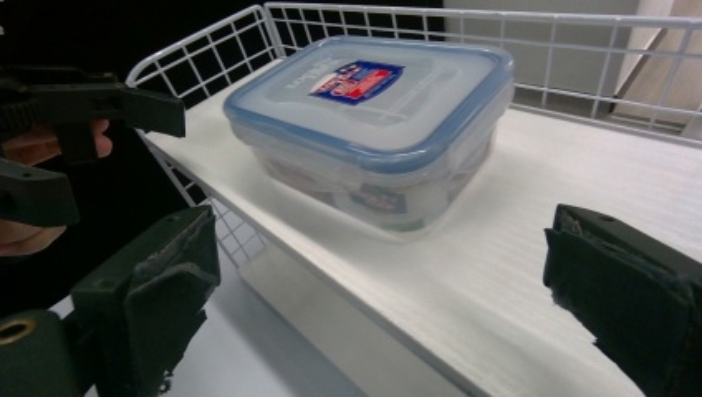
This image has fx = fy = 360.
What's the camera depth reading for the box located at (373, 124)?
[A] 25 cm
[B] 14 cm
B
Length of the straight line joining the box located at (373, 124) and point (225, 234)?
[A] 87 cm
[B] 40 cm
B
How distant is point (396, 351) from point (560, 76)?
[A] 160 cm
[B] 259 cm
A
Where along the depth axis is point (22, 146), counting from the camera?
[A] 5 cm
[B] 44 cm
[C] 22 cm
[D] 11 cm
C
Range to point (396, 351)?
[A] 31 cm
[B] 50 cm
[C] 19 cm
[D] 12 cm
A
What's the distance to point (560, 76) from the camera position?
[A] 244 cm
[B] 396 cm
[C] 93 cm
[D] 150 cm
D
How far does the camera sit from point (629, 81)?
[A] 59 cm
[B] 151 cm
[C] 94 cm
B
